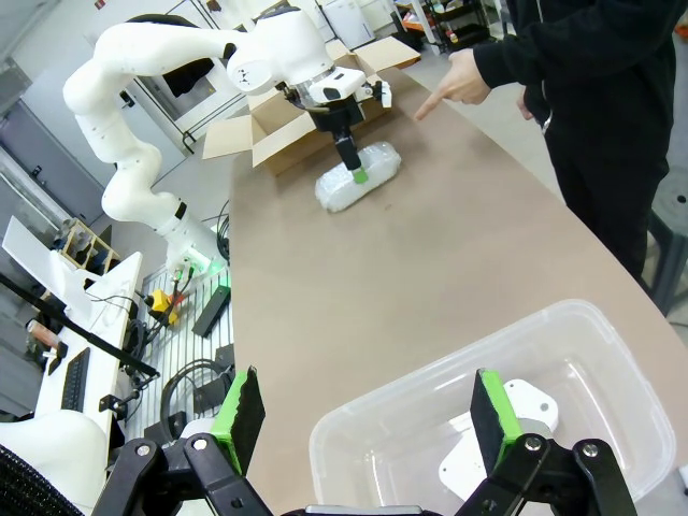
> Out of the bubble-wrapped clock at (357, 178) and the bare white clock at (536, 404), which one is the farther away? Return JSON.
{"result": "bubble-wrapped clock"}
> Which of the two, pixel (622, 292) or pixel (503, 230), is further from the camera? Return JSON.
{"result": "pixel (503, 230)"}
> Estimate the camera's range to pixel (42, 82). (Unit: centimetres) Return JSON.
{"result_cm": 265.7}
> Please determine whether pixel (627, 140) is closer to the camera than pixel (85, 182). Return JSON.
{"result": true}
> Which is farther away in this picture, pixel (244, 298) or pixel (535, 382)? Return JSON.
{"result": "pixel (244, 298)"}
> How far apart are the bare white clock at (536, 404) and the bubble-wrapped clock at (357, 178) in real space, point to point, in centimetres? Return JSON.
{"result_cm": 49.6}
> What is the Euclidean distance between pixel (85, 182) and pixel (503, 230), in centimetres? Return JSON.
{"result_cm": 432.9}
